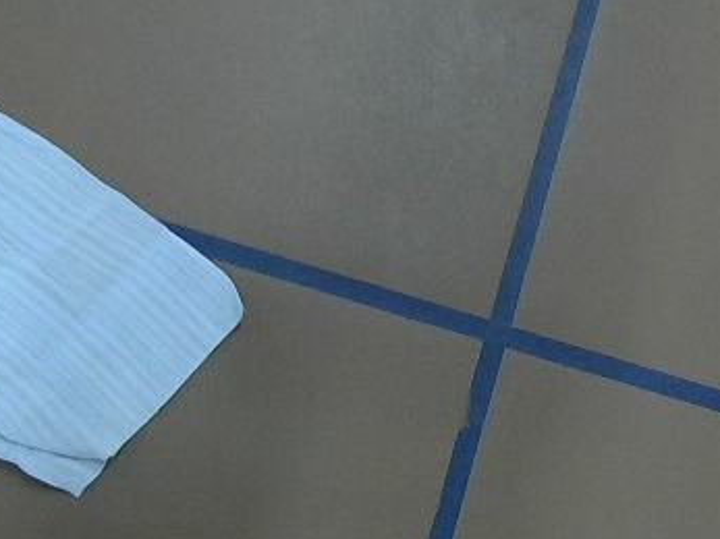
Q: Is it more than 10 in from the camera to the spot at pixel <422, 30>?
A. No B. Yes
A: B
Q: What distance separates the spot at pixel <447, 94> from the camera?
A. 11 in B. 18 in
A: B
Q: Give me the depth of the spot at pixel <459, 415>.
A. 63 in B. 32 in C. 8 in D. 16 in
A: D
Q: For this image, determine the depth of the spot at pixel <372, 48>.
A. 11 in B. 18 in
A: B
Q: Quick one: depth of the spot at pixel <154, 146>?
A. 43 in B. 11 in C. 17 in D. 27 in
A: C
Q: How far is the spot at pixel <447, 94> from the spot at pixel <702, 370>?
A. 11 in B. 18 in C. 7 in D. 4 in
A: C
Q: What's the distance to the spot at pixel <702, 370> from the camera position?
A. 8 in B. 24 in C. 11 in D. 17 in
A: D
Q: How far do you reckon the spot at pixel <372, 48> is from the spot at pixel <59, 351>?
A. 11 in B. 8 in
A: B
